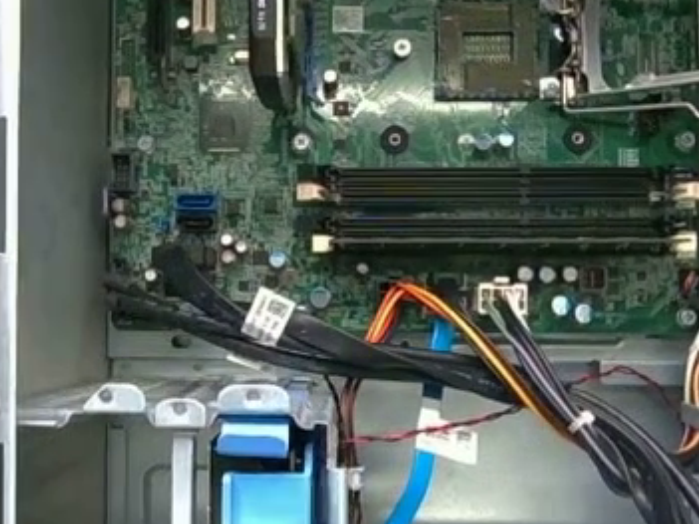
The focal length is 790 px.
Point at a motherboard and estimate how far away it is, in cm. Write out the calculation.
Position in the image: (451, 56)
Endpoints: (116, 77), (682, 77)
Size in pixels = 682 - 116 = 566 px
Actual size ≈ 22.7 cm
Distance from the camera = focal length * actual size / size in pixels = 790 * 22.7 / 566 = 31.7 cm
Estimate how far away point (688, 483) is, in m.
0.252
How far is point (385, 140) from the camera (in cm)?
32.9
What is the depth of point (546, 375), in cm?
27.3
